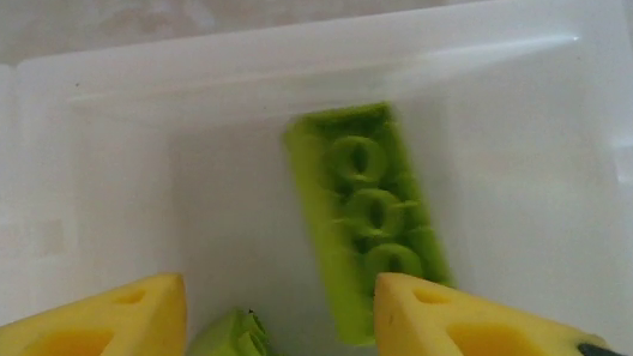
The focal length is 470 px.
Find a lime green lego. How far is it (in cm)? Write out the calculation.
Location: (366, 212)
Edge pixels: (312, 236), (425, 204)
Span in the image = √((425 − 312)² + (236 − 204)²) = 117 px
Physical span ≈ 3.3 cm
Depth = focal length × physical span / span in the image = 470 × 3.3 / 117 = 13.3 cm
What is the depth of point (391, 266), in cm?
12.8
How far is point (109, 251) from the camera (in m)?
0.101
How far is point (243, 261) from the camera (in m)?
0.165
